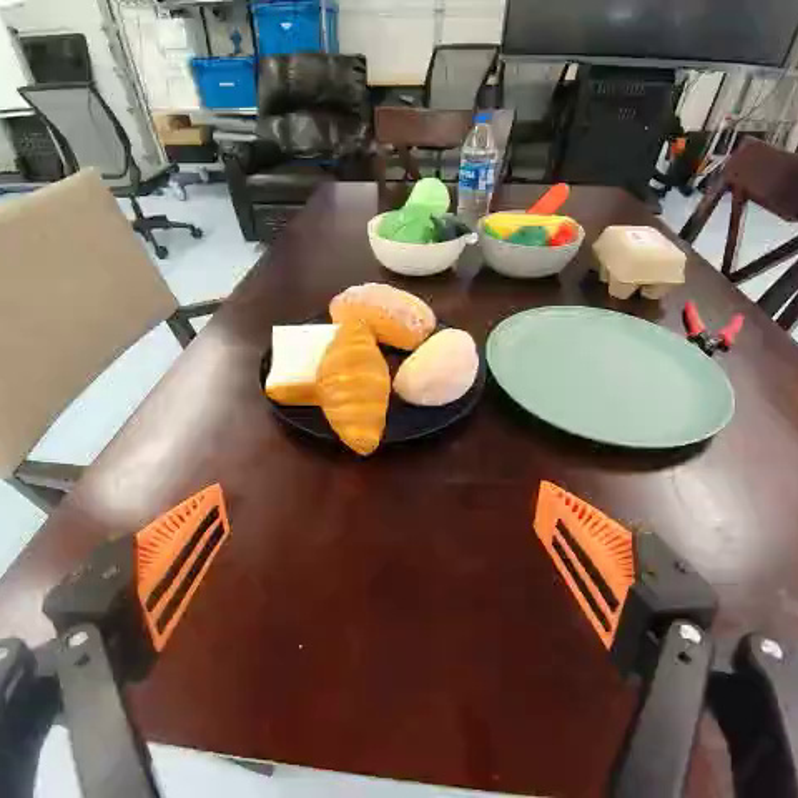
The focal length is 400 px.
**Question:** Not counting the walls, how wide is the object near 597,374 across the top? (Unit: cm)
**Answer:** 23.9

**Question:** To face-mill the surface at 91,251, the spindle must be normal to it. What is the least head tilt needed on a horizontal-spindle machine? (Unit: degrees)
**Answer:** 5

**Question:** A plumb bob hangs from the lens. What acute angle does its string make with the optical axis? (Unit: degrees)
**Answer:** 48

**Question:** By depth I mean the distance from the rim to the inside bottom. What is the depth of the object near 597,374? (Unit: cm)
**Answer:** 1.1

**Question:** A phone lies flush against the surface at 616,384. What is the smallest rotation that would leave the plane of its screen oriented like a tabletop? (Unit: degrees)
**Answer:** 1

